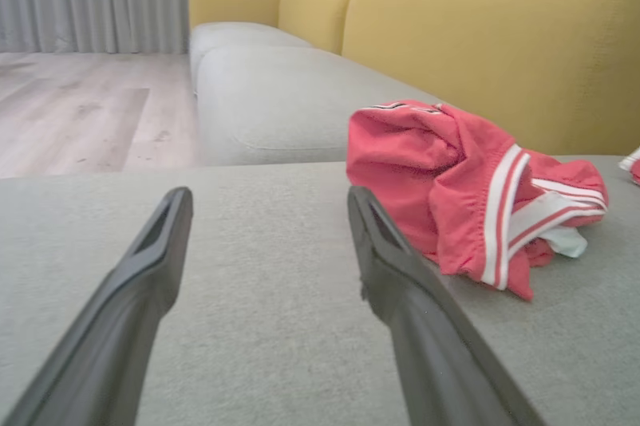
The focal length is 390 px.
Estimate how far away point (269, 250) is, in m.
0.300
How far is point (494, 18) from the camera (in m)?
0.845
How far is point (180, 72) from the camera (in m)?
2.852
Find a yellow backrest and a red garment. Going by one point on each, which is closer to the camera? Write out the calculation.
Yellow backrest: pixel (561, 41), depth ≈ 69.0 cm
Red garment: pixel (472, 192), depth ≈ 26.4 cm
Comparison: 26.4 < 69.0
Answer: red garment
